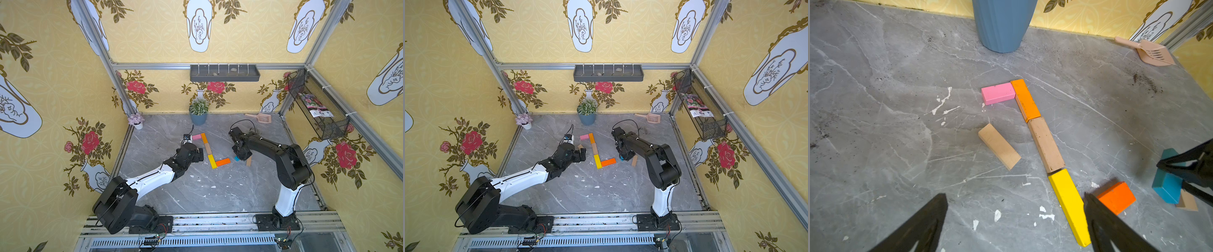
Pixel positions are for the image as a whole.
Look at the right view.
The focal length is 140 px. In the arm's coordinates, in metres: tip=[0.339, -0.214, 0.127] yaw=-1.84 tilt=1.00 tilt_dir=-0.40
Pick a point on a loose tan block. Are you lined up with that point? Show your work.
Loose tan block: pixel (999, 146)
Where the gripper would land, going straight down: (995, 203)
Error right in the image ≈ 0.000 m
Error up in the image ≈ 0.075 m
Image right, in the arm's axes = (cos(yaw), sin(yaw)) = (cos(-1.84), sin(-1.84)) = (-0.266, -0.964)
Image up, in the arm's axes = (-sin(yaw), cos(yaw)) = (0.964, -0.266)
Move = error right × image right + error up × image up = 0.000 × (-0.266, -0.964) + 0.075 × (0.964, -0.266) = (0.072, -0.020) m
New position = tip + move = (0.339, -0.214) + (0.072, -0.020) = (0.411, -0.234) m
Length of the move = √(0.072² + (-0.020)²) = 0.075 m
Lined up (within 0.02 m)? 0.075 ≥ 0.02, so no
